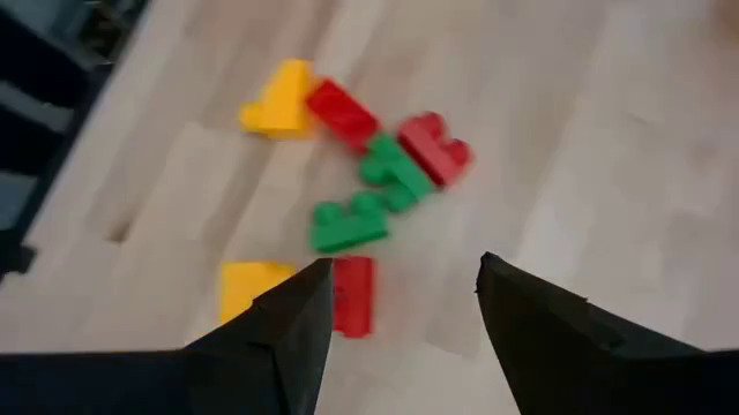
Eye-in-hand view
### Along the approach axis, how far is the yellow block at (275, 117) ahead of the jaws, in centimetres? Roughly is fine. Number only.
23

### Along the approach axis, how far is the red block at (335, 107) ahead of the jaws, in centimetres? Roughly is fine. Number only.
22

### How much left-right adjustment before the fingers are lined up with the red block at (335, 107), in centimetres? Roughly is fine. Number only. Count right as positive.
-4

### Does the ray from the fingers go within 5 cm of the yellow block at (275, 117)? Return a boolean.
false

